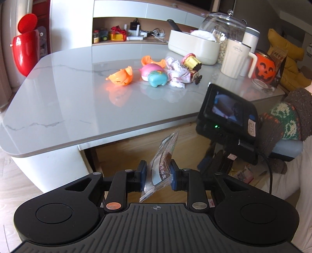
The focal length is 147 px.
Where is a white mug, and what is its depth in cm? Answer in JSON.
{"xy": [235, 58], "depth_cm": 39.7}
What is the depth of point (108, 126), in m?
0.182
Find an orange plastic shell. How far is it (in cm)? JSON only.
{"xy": [120, 76], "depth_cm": 23.7}
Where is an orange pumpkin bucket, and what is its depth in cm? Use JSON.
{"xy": [265, 69], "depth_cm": 45.6}
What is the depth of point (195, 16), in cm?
145.0
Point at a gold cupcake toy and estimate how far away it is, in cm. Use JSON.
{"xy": [192, 61], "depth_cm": 36.5}
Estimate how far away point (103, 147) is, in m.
0.274
